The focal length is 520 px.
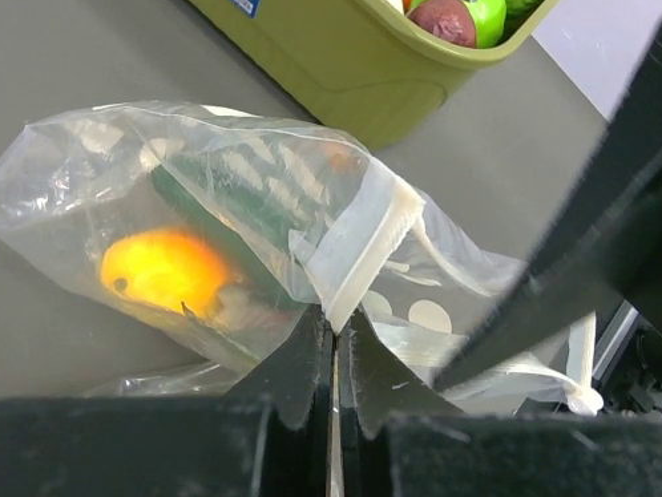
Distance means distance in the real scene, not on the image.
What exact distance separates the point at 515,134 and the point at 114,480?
2.074 ft

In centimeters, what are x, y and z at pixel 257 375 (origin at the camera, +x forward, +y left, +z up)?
(9.0, 1.3, -2.2)

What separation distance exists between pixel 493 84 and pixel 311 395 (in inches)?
24.31

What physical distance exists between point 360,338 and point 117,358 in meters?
0.287

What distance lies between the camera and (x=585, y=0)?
683mm

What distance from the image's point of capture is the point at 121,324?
359 mm

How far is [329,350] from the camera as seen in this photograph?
0.105m

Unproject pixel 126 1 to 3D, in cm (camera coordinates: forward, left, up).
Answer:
(46.0, 18.3, 22.1)

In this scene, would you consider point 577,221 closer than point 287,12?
Yes

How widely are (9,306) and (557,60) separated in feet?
2.316

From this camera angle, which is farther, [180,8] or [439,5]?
[180,8]

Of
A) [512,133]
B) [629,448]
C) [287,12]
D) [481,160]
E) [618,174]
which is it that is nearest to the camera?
[629,448]

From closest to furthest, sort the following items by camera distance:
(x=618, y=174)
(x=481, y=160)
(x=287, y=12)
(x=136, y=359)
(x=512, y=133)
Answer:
(x=618, y=174)
(x=136, y=359)
(x=287, y=12)
(x=481, y=160)
(x=512, y=133)

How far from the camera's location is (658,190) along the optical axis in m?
0.133

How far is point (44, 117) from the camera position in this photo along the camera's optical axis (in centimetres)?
39.2

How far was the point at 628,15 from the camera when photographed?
659mm

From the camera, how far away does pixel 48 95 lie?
1.311 ft

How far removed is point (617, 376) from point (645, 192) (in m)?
0.453

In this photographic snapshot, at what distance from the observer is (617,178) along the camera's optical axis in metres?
0.131

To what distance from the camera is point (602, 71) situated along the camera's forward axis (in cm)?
71.0

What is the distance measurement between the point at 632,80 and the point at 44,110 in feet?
1.319

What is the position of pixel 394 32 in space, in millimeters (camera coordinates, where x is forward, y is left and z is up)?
(343, -42, 144)

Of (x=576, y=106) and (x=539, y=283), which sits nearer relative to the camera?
(x=539, y=283)
